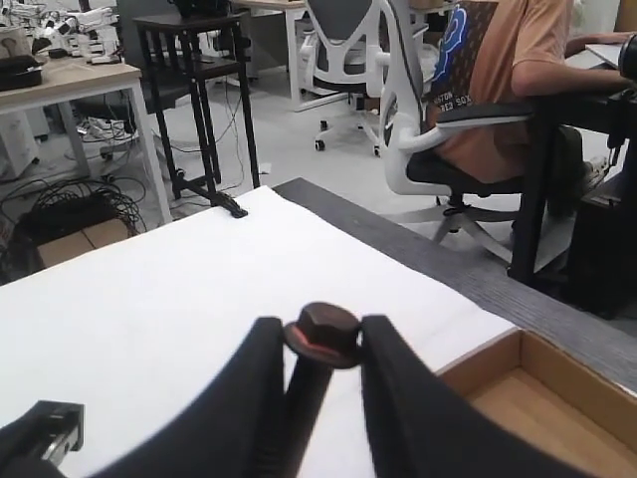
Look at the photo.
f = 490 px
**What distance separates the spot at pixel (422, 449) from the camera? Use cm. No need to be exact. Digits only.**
7

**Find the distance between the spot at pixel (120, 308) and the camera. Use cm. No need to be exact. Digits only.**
54

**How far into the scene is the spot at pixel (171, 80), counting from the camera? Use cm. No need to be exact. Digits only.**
236

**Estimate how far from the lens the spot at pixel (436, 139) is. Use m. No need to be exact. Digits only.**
1.42

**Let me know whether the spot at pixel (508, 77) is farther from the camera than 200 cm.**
No

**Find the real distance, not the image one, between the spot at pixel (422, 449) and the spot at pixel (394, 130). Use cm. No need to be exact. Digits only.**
155

